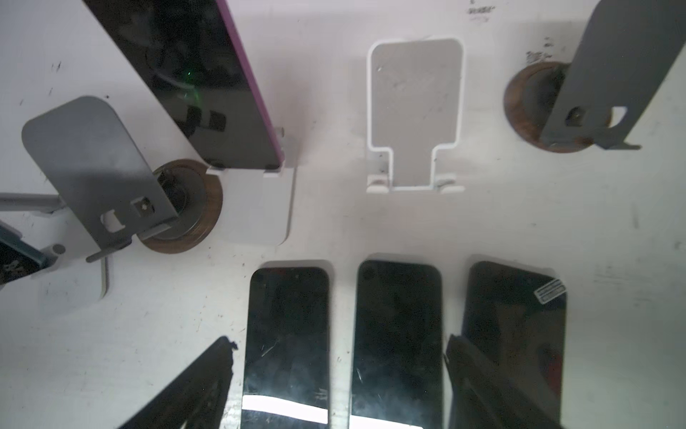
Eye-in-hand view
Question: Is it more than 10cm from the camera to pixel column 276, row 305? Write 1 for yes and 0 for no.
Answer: 1

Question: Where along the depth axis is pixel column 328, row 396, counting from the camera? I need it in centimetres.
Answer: 19.2cm

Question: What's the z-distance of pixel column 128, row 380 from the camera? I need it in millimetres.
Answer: 214mm

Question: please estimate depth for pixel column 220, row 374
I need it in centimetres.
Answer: 8.6cm

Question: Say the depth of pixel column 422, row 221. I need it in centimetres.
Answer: 22.4cm

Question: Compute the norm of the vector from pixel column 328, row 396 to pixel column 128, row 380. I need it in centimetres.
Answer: 18.0cm

